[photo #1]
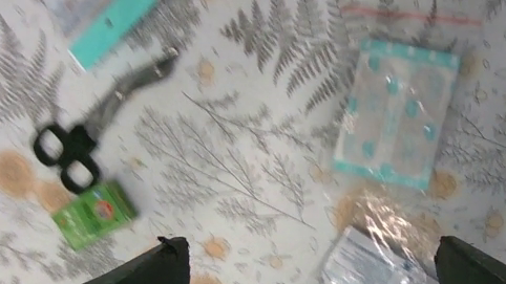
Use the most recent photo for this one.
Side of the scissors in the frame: left.
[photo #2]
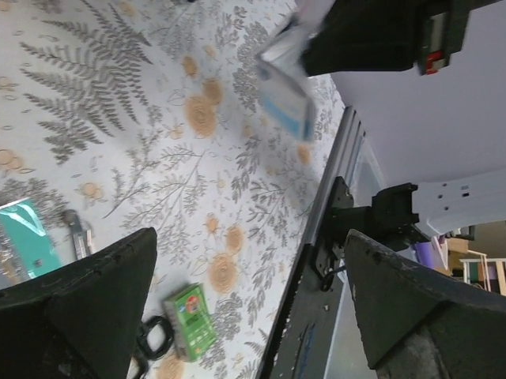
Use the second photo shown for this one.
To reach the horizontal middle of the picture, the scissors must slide right.
